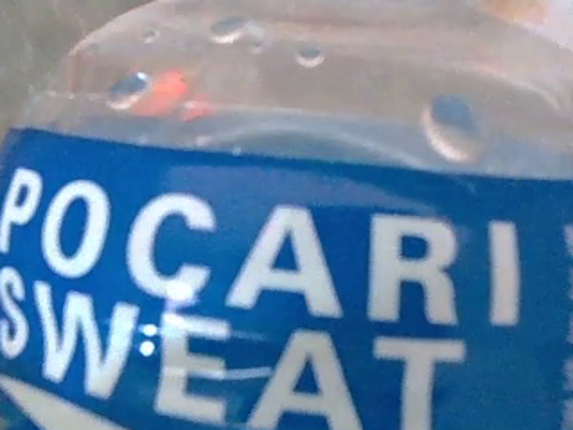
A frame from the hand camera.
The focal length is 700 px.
[request] Give the 3D distance separating the spot at 74,15 and the spot at 103,9.
[reply] roughly 0.02 m
[request] Length of the straight line joining the spot at 72,15 and the spot at 261,238?
[reply] roughly 0.49 m
[request] At what distance from the camera does the spot at 261,238 appear?
[reply] roughly 0.05 m
[request] How far away does the spot at 74,15 sit from the point where this was shot?
[reply] roughly 0.50 m
